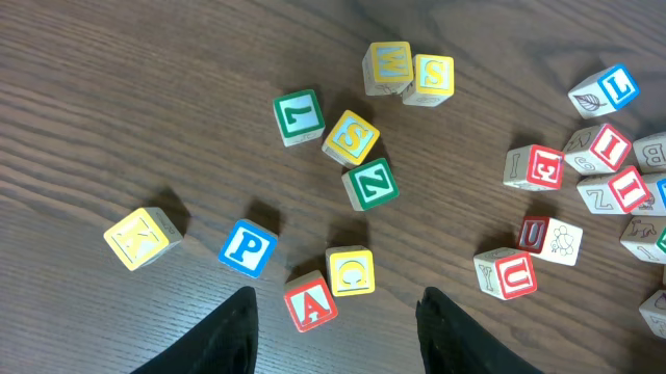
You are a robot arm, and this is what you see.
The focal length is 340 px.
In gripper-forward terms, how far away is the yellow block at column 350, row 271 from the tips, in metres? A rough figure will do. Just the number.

0.11

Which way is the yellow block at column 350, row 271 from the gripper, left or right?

right

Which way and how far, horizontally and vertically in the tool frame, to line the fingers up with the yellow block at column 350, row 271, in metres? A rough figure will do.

right: 0.01 and down: 0.08

